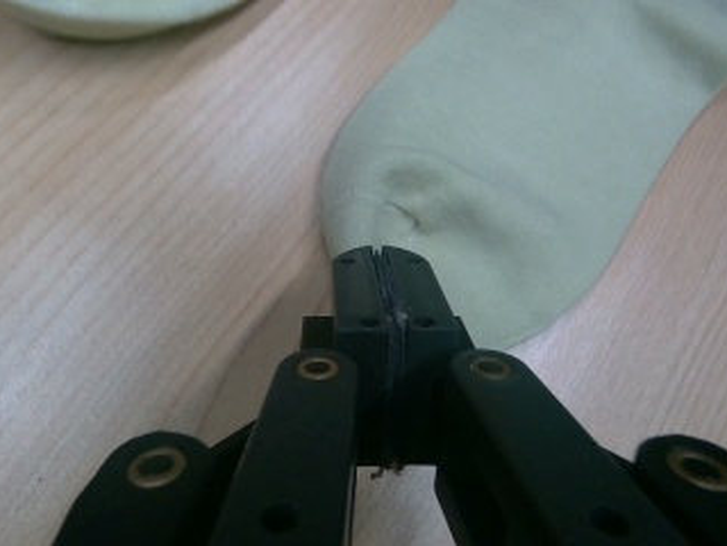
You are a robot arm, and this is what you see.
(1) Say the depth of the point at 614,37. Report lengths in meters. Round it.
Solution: 0.16 m
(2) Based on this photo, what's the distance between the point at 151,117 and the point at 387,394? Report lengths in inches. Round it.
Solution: 4 in
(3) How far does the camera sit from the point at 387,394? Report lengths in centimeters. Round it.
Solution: 8 cm
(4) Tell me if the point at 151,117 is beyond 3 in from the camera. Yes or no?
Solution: yes
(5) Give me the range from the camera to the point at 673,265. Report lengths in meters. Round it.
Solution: 0.14 m
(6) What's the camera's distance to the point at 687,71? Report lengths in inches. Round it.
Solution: 6 in
